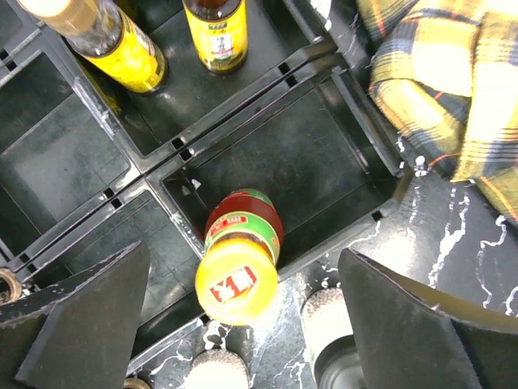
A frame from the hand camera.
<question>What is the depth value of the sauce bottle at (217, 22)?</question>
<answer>20.2 cm.</answer>
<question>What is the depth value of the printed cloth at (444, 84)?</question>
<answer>25.7 cm.</answer>
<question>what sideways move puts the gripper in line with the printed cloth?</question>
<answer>15.5 cm right.</answer>
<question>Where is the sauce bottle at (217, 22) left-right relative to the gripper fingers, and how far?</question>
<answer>1.4 cm left.</answer>
